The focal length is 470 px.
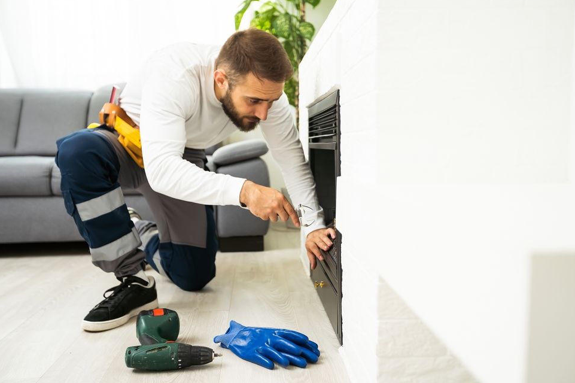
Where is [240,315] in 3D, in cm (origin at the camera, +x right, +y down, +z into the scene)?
(-17, 44, 168)

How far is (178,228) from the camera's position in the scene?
200 cm

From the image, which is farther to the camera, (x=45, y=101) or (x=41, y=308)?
(x=45, y=101)

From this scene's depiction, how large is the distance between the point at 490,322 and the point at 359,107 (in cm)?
74

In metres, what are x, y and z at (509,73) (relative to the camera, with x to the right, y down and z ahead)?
(0.43, -0.23, 0.91)

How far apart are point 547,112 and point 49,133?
3221 mm

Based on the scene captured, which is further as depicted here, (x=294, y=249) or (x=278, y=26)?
(x=278, y=26)

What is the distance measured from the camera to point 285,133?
1.83 metres

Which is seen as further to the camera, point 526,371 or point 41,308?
point 41,308

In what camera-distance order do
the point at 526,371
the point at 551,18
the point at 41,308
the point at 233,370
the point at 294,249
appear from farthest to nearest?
the point at 294,249 → the point at 41,308 → the point at 233,370 → the point at 551,18 → the point at 526,371

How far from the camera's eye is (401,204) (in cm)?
52

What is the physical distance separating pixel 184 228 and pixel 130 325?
1.62 ft

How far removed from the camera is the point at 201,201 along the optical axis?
59.1 inches

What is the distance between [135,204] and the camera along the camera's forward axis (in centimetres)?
275

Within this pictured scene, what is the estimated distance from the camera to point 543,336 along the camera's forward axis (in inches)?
12.6

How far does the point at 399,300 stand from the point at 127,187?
1.41 m

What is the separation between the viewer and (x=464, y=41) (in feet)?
2.96

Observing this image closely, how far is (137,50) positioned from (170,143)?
2.57 metres

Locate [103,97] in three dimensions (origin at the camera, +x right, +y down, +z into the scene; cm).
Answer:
(-132, -68, 337)

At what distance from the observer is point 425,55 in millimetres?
900

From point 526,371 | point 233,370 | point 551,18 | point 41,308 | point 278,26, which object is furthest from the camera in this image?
point 278,26

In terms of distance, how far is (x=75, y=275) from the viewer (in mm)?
2275

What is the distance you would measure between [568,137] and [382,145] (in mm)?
360
